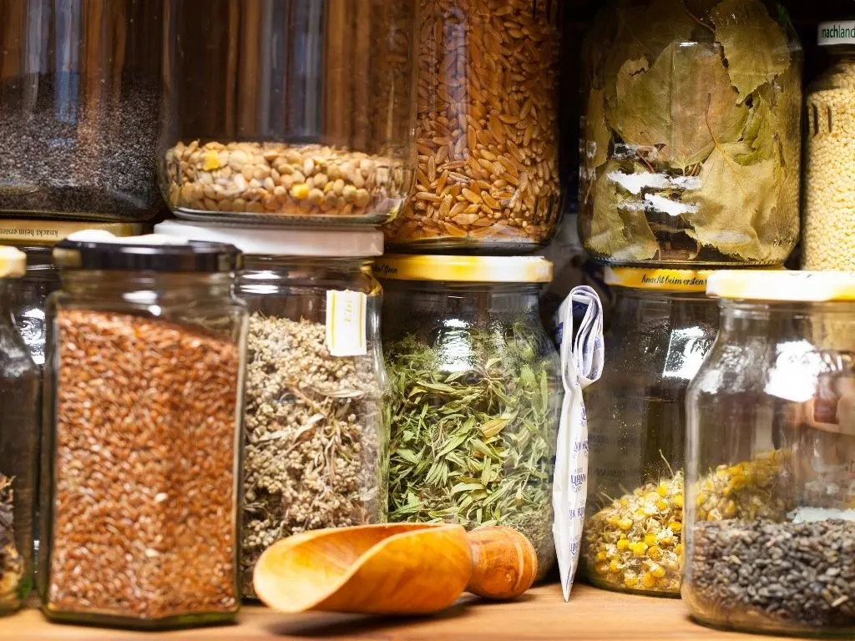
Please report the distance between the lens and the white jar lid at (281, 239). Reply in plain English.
Along the camera's viewing axis, the white jar lid at (281, 239) is 76.9 centimeters out.
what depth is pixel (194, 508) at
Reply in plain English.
The picture puts pixel (194, 508) at a depth of 70.8 centimeters.
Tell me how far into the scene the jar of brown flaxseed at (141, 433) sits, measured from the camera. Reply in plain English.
The range from the camera to the jar of brown flaxseed at (141, 433) is 69.7 centimeters.
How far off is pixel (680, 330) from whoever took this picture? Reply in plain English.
By my estimate, pixel (680, 330) is 83.9 centimeters from the camera.
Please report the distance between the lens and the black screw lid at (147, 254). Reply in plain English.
The picture puts the black screw lid at (147, 254) at a depth of 69.7 centimeters.
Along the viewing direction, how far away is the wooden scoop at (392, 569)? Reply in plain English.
The picture puts the wooden scoop at (392, 569) at a depth of 72.4 centimeters.
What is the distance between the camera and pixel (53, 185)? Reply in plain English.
Measured from the camera, pixel (53, 185) is 78.7 centimeters away.
